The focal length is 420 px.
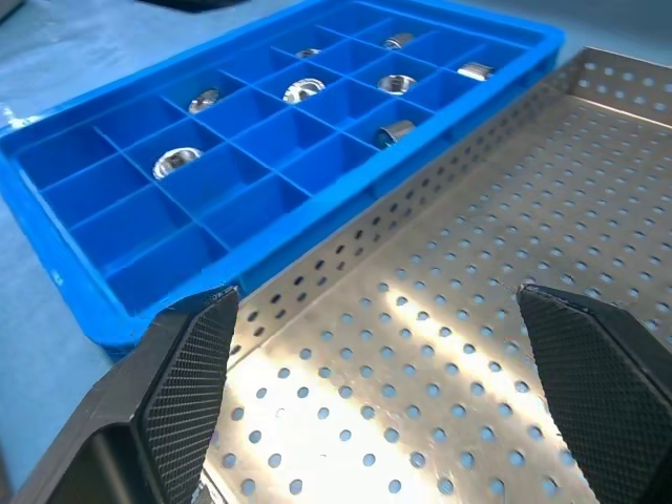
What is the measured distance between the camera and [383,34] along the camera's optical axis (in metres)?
0.404

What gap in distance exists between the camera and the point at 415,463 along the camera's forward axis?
0.189 meters

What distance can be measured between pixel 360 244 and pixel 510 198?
12.5 cm

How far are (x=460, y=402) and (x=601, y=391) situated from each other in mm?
144

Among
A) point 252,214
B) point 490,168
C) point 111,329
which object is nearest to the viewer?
point 111,329

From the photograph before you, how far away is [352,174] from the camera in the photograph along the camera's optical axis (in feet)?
0.755

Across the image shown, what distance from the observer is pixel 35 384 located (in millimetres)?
222

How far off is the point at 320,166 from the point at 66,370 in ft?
0.648

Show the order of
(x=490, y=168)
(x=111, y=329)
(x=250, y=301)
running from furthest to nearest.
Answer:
1. (x=490, y=168)
2. (x=250, y=301)
3. (x=111, y=329)

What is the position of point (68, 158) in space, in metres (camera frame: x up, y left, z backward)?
(0.071, 0.198, -0.312)

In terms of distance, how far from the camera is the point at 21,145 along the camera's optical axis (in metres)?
0.291

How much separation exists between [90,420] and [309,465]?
0.156 metres

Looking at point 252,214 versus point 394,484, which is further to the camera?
point 252,214

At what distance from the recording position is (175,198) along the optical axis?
0.921 ft

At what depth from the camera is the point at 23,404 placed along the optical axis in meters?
0.215

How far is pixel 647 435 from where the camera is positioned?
0.200 ft

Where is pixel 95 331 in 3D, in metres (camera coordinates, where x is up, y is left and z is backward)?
(-0.033, 0.098, -0.171)

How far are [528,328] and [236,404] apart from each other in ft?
0.518

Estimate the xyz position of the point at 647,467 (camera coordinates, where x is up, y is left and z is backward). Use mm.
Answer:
(-32, -47, -61)

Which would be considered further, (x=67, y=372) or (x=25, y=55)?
(x=25, y=55)

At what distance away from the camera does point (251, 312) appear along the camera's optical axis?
0.679 ft

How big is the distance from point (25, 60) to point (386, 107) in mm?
476

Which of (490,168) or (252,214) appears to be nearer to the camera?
(252,214)
